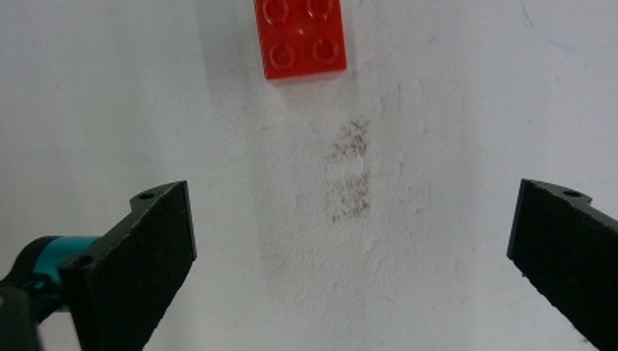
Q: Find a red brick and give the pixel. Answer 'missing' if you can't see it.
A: x=298, y=32
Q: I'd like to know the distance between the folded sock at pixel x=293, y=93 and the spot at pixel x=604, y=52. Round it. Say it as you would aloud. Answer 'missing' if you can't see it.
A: missing
